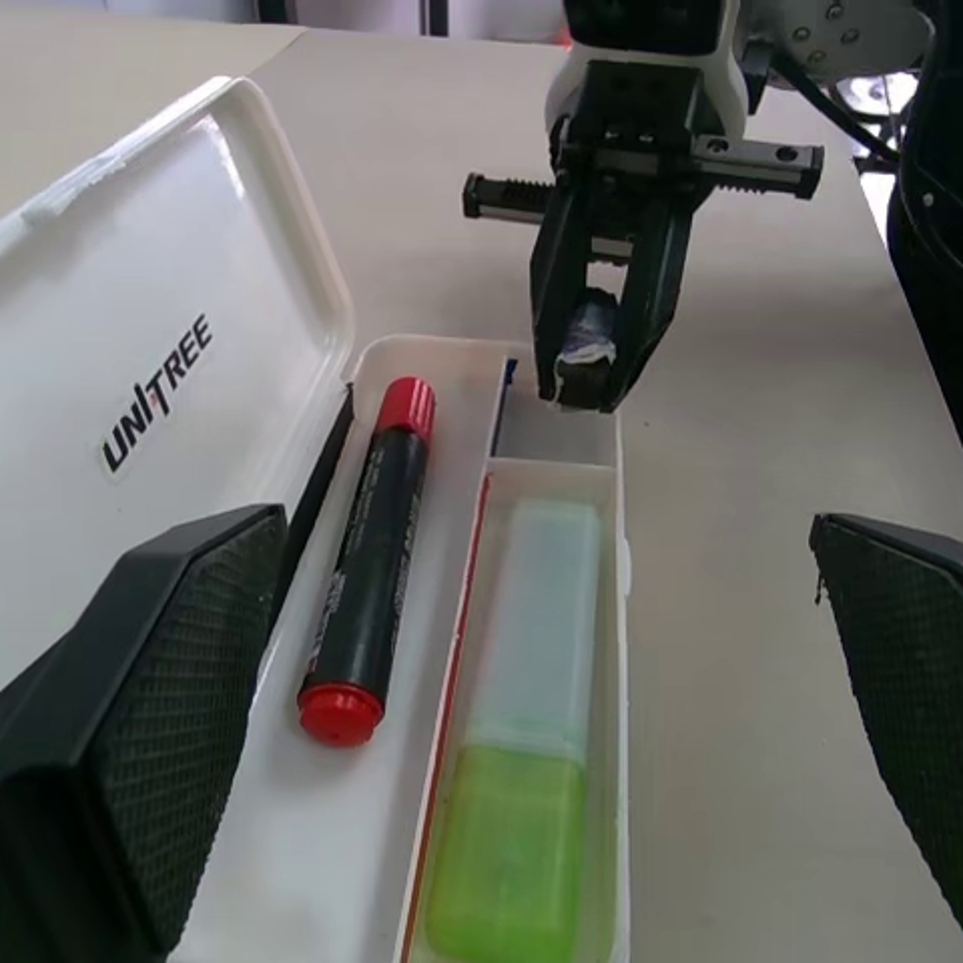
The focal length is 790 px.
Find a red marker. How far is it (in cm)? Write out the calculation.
Pixel: (350, 663)
Opposite edges: (340, 552), (408, 571)
Apparent size = √((408 − 340)² + (571 − 552)²) = 71 px
True size ≈ 1.7 cm
Depth = focal length × true size / apparent size = 790 × 1.7 / 71 = 18.9 cm
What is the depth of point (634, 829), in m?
0.16
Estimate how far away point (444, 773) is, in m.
0.17
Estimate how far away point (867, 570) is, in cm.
8.9
